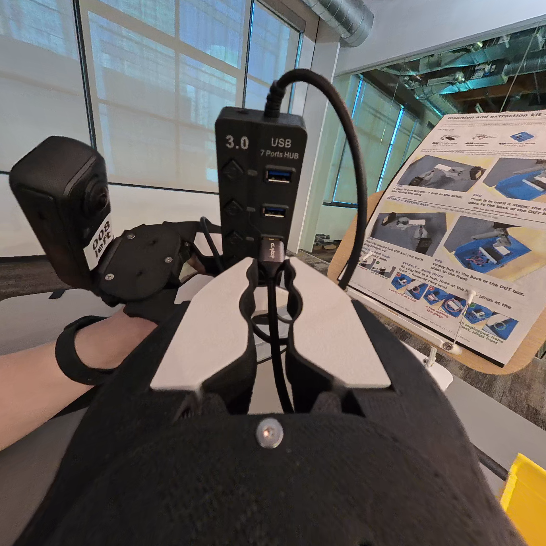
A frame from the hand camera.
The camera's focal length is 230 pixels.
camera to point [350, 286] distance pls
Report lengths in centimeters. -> 48.1 cm
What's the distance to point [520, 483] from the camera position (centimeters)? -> 24.2 cm
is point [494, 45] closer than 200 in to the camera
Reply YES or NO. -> YES
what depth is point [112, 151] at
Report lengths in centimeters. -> 223.8 cm
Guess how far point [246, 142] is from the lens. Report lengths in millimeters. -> 115 mm
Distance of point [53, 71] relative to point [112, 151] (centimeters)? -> 61.8 cm
